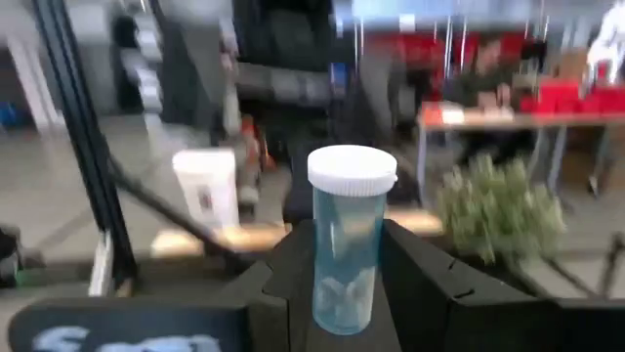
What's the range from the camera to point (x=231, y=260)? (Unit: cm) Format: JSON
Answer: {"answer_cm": 61}
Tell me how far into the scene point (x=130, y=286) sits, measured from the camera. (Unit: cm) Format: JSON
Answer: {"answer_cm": 59}
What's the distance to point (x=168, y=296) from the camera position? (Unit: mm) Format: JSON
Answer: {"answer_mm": 560}
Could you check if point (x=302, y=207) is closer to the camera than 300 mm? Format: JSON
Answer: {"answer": false}
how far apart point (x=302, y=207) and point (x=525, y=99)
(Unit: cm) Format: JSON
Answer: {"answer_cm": 267}
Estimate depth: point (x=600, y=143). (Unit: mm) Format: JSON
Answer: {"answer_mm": 2729}
